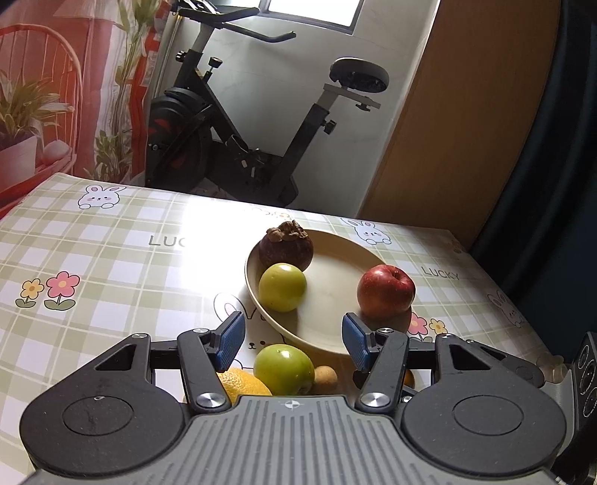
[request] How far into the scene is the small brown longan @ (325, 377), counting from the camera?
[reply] 0.210 m
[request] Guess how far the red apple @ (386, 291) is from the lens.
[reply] 0.267 m
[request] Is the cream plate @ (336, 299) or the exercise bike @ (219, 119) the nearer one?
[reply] the cream plate
